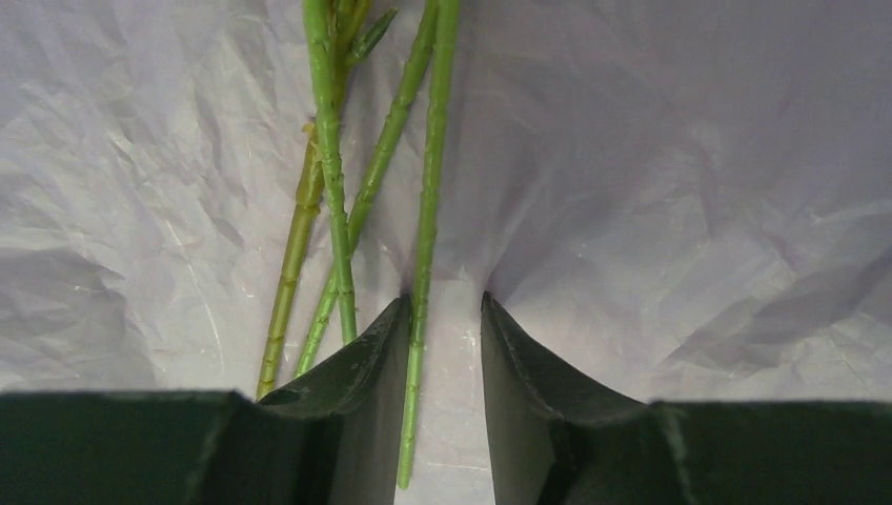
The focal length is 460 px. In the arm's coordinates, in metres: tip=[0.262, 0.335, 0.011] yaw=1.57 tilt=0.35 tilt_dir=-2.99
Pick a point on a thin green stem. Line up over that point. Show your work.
Thin green stem: pixel (425, 257)
Spot straight below the gripper: (445, 304)
Gap right in the image ≈ -0.005 m
Gap up in the image ≈ 0.020 m
Image right, in the arm's axes = (cos(yaw), sin(yaw)) = (cos(1.57), sin(1.57)) = (0.001, 1.000)
Image up, in the arm's axes = (-sin(yaw), cos(yaw)) = (-1.000, 0.001)
Move = gap right · image right + gap up · image up = -0.005 · (0.001, 1.000) + 0.020 · (-1.000, 0.001) = (-0.020, -0.005) m
Goal = tip + move = (0.262, 0.335) + (-0.020, -0.005) = (0.242, 0.330) m
Distance to move = √((-0.020)² + (-0.005)²) = 0.021 m
Lined up before moving (within 0.02 m)? 0.021 ≥ 0.02, so no
